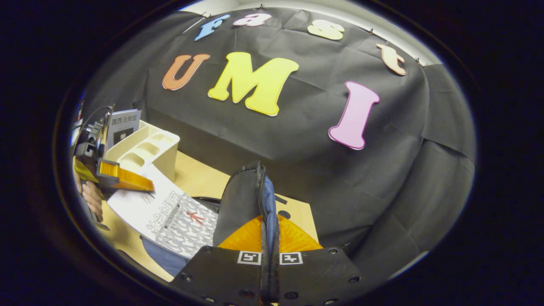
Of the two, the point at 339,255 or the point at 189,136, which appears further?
the point at 189,136

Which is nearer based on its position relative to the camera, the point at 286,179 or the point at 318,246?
the point at 318,246

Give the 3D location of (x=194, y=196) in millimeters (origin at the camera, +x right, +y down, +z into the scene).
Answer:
(-268, 126, 444)

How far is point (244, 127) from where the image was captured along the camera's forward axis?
1.835 feet

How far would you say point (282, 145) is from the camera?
546 mm

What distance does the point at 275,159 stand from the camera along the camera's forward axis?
570 millimetres

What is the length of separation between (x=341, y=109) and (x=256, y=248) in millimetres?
563

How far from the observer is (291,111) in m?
0.50

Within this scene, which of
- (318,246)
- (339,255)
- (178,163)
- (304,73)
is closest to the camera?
(339,255)

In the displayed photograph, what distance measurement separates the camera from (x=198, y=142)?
62.6cm

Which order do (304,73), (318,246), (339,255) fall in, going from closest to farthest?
1. (339,255)
2. (318,246)
3. (304,73)

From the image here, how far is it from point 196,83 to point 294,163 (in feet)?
2.18

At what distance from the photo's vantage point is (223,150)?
1.996 ft

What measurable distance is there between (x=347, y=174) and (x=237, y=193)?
509 mm

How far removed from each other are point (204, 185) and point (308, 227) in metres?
0.47

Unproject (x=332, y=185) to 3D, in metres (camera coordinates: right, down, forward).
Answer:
(0.276, 0.099, 0.557)

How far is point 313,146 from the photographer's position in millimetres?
521

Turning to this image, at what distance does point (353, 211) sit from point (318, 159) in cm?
34.9

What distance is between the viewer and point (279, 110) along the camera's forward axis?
511mm

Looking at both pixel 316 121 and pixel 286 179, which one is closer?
pixel 316 121

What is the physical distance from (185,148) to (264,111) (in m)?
0.49

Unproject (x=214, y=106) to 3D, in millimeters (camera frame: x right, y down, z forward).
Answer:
(-250, -310, 559)

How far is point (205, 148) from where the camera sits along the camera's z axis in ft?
2.07
